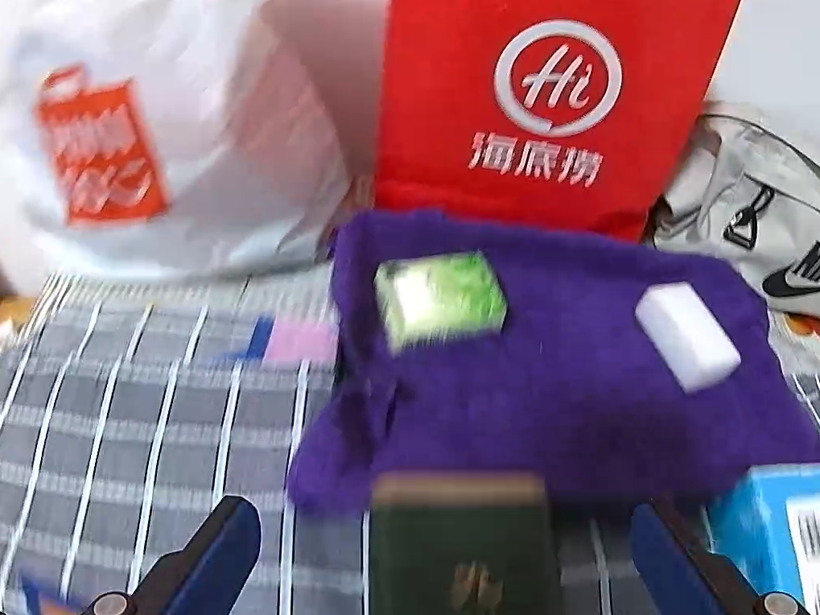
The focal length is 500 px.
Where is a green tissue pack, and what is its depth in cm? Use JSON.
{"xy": [443, 299], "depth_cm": 30.8}
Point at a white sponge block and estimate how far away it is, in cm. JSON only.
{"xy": [687, 336], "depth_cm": 33.4}
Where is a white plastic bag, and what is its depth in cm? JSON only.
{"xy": [149, 89], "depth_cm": 18.0}
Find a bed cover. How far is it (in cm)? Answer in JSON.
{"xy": [132, 412], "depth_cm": 25.6}
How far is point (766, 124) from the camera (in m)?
0.312
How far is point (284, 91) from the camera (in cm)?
24.6
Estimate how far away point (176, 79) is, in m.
0.181
